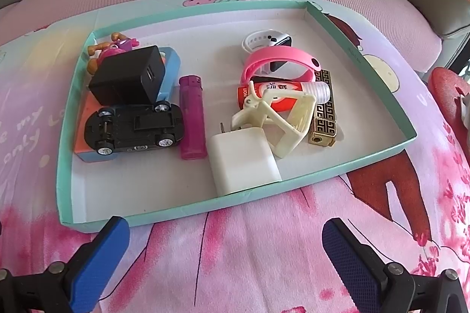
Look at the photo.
camera-nearest of the brass patterned lighter at (323, 114) and the black cube-shaped charger at (128, 77) ... black cube-shaped charger
width (the white plug adapter at (242, 164)) (cm) ... 4.0
Euclidean distance the cream plastic clip at (279, 117) to the magenta lighter at (191, 116) (cm) ... 7.6
farther from lens, the pink plastic figurine at (115, 46) or the pink wristband at (278, 53) ... pink plastic figurine
the cream plastic clip at (279, 117) distance from viewpoint (cm) ... 13.1
the shallow teal-rimmed cardboard tray at (65, 149) depth estimate (cm) ... 15.3
Distance (the shallow teal-rimmed cardboard tray at (65, 149), the black toy car at (134, 127)) (cm) ... 6.4
